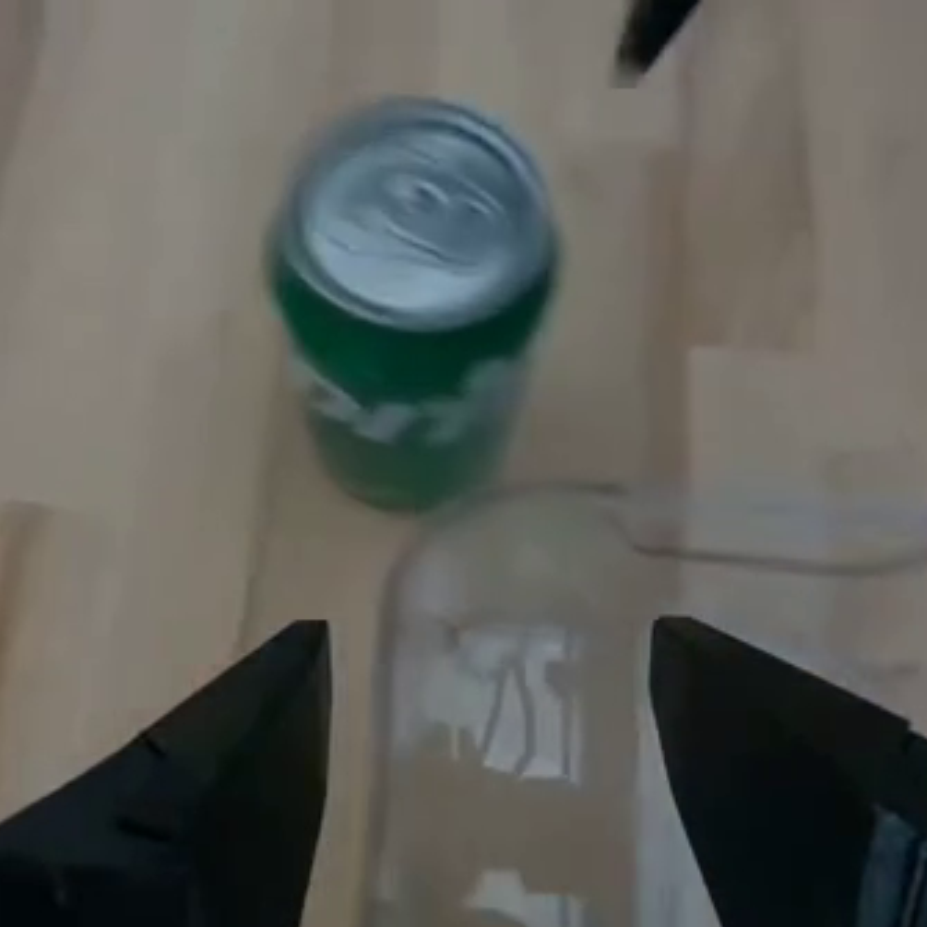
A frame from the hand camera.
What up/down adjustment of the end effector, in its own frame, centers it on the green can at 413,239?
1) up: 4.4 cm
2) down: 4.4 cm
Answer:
1)
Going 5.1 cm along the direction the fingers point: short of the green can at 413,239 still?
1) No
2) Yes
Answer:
2)
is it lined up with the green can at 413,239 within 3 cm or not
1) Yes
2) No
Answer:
2)
